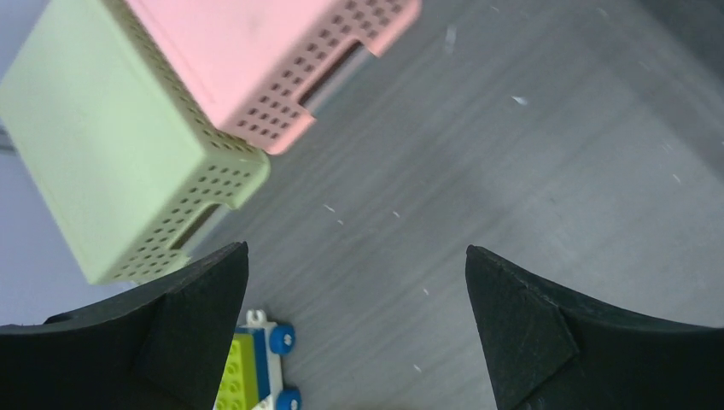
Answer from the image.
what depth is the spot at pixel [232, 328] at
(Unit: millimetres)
130

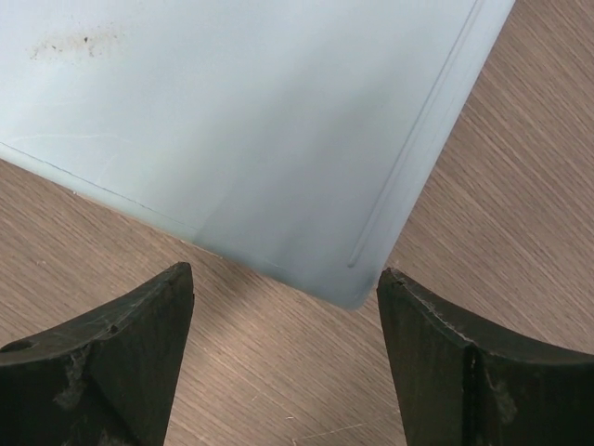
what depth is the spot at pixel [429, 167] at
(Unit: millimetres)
153

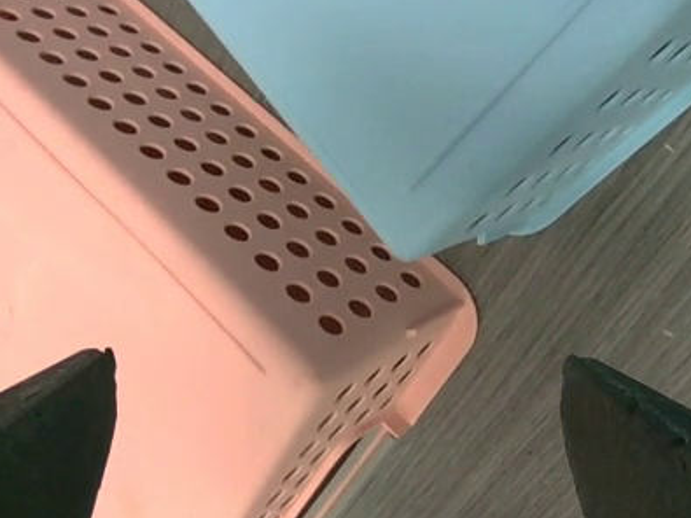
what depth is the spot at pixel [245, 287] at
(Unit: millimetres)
229

